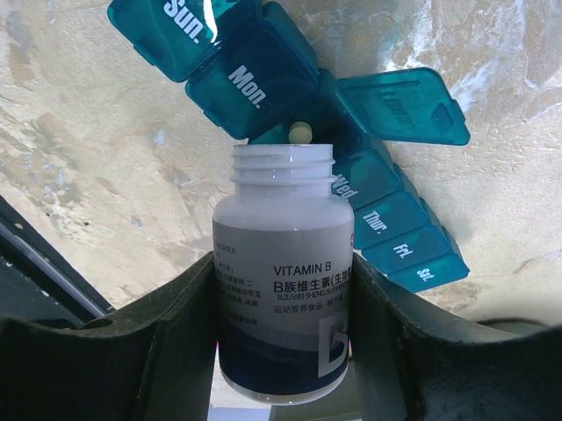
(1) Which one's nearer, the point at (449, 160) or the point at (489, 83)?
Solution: The point at (489, 83).
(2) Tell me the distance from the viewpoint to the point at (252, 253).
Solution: Roughly 0.104 m.
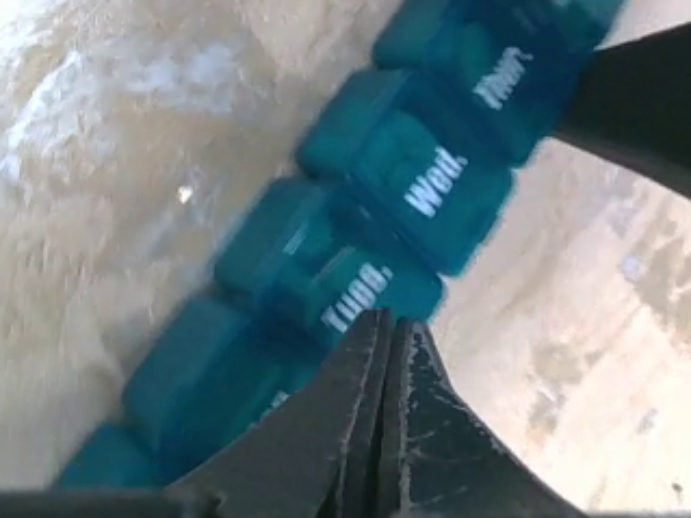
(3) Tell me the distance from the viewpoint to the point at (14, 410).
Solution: Roughly 0.158 m.
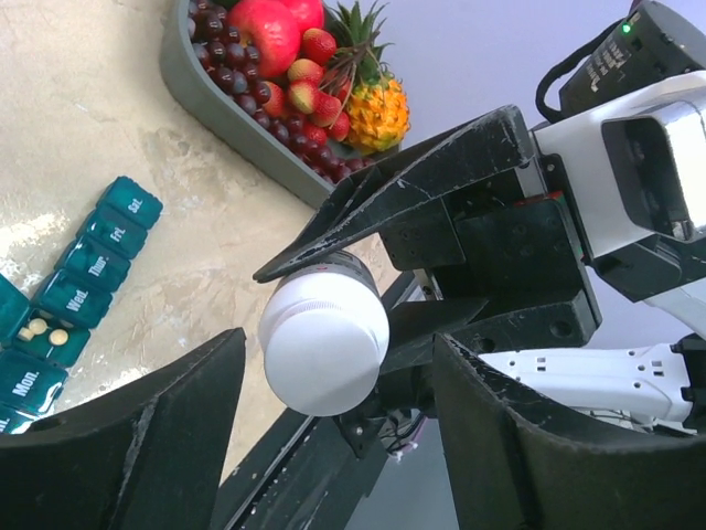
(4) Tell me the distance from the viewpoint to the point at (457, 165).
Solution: Roughly 0.165 m.
